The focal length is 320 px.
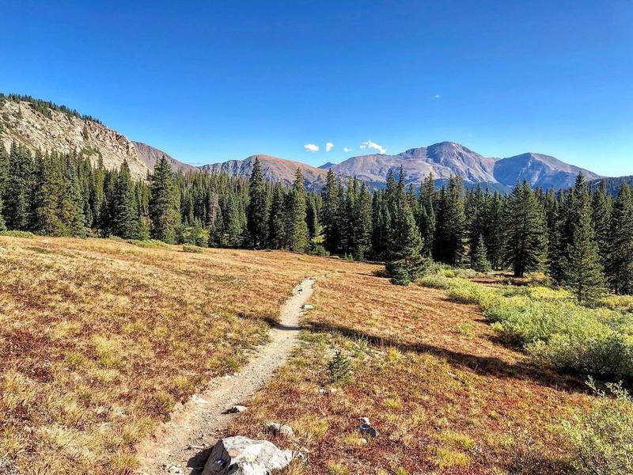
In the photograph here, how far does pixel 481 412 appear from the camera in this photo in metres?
11.1

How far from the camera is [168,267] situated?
29.3m

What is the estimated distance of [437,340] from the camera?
19312mm

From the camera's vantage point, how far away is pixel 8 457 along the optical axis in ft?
17.3

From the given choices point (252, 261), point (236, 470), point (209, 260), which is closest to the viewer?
point (236, 470)

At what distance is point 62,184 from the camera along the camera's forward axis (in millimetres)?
67625

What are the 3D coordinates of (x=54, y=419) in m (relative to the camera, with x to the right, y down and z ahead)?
(-5.47, 3.81, 6.67)

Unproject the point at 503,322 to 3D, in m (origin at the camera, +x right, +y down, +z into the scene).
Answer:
(14.83, 6.74, 25.28)

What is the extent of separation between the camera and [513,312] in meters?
26.9

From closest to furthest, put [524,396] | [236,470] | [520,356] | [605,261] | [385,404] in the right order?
1. [236,470]
2. [385,404]
3. [524,396]
4. [520,356]
5. [605,261]

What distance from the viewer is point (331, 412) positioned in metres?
9.65

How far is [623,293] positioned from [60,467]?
80622 mm

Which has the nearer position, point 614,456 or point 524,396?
point 614,456

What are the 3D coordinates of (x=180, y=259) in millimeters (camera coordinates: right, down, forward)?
(-15126, 2411, 35344)

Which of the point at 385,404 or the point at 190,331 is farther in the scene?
the point at 190,331

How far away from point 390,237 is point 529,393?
2562 inches

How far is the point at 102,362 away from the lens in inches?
381

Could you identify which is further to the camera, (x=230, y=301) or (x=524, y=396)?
(x=230, y=301)

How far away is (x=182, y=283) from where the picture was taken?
22.2 meters

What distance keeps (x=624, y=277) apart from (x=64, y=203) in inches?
4312

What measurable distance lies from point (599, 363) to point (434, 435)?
42.4ft

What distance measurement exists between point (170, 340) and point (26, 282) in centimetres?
728

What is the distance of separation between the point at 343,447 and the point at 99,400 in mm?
6169
